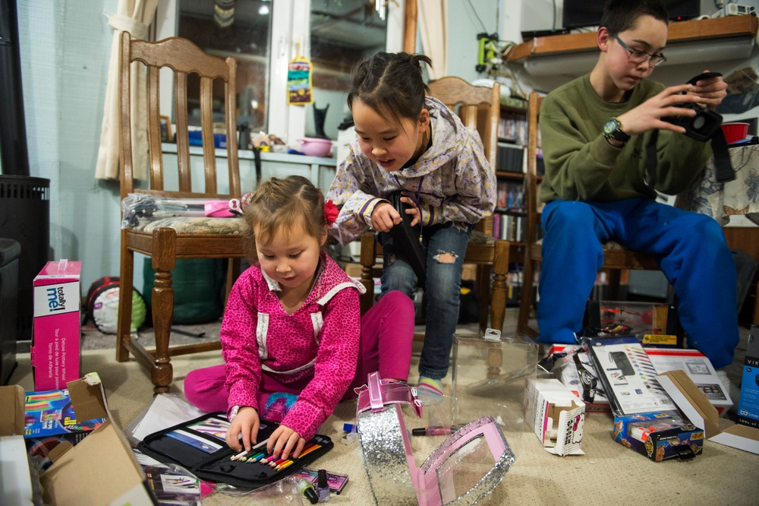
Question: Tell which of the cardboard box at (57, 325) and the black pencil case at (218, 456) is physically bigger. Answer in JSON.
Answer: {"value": "black pencil case"}

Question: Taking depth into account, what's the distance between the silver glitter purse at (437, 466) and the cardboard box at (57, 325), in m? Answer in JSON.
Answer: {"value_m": 0.94}

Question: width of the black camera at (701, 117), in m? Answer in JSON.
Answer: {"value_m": 0.15}

